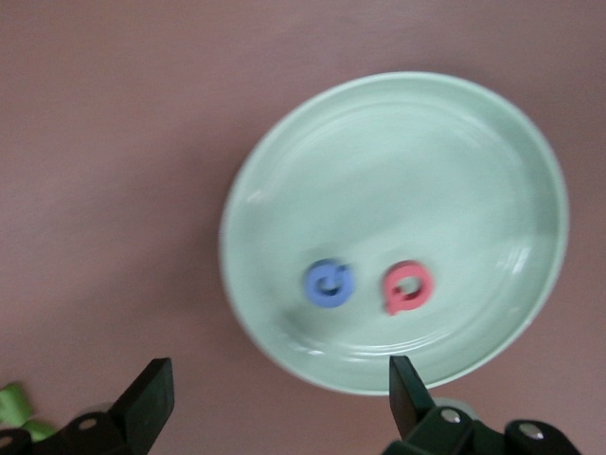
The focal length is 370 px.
Work out how far left or right the blue letter at (329, 282) is from the claw.
A: right: 0.03 m B: left: 0.03 m
A
Is the pointing axis of your fingers within 0.03 m of the red-pink letter at (407, 287)?
A: No B: Yes
A
Does the TCP fall short of the red-pink letter at (407, 287) after 0.2 m along its heading?
A: Yes B: No
B
vertical offset, wrist-cam image, gripper line to the blue letter at (329, 282)
(in m) A rough figure will do.
Up: 0.02 m
How far away along the pointing direction is the blue letter at (329, 282) from the gripper fingertips?
A: 0.11 m B: 0.07 m
B
